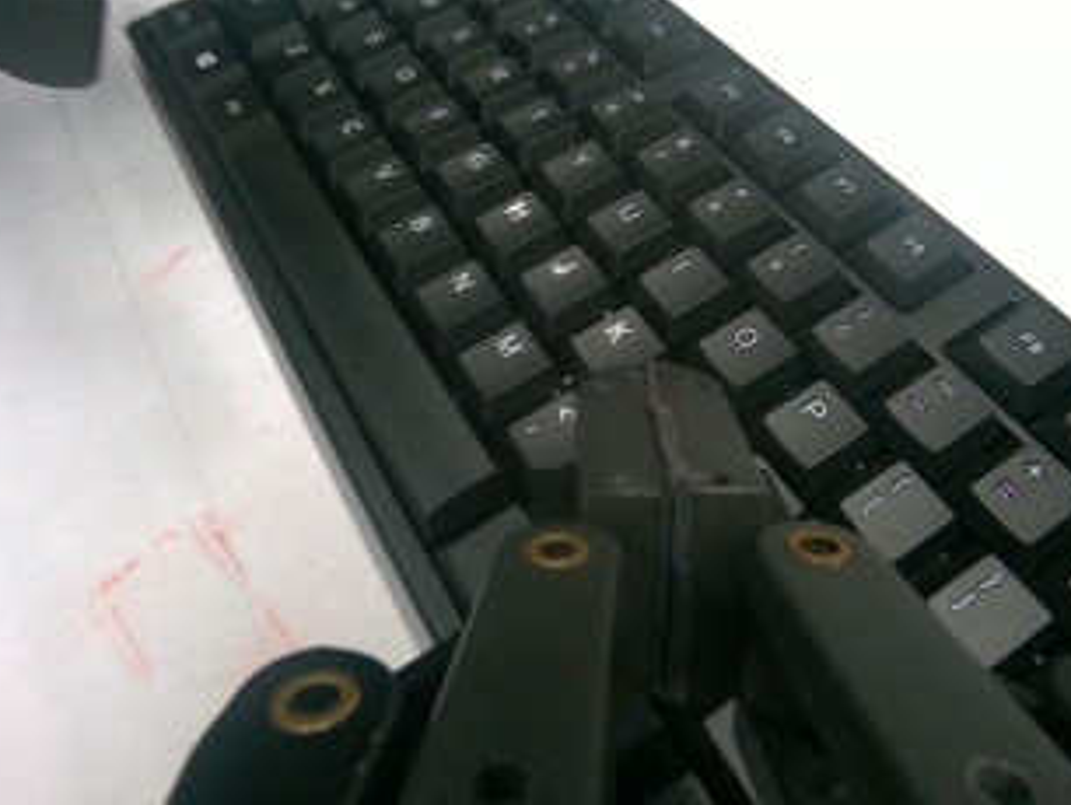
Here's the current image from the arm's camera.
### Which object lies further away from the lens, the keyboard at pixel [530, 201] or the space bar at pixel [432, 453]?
The keyboard is deeper.

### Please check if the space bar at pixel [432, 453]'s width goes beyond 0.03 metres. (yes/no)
no

